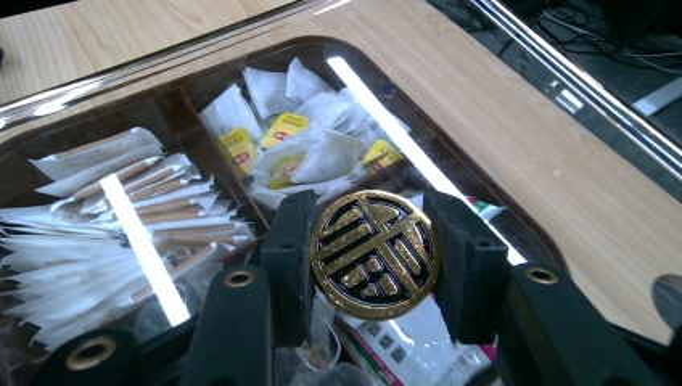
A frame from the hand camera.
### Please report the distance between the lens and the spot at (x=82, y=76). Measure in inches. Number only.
12.2

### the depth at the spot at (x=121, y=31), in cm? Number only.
34.5

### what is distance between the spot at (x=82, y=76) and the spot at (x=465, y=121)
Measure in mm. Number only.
348

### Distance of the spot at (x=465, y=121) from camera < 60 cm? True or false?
true

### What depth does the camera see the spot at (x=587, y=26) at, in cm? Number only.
151.3

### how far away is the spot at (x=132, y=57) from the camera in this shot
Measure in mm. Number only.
327

